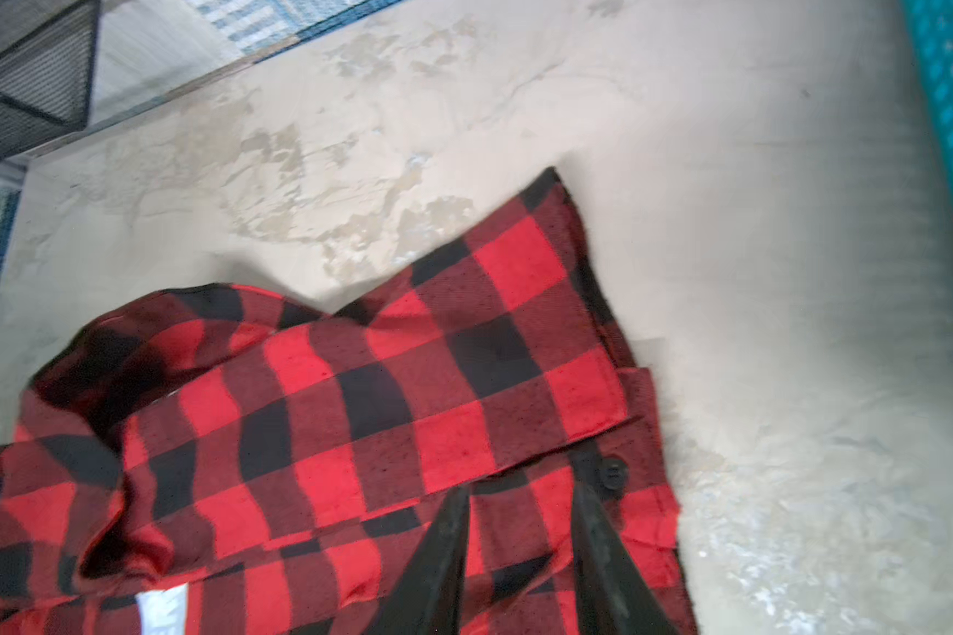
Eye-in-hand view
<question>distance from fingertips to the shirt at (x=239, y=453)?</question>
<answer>Approx. 22.9 cm</answer>
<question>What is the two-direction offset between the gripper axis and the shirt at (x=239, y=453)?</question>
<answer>17.6 cm to the left / 9.8 cm down</answer>
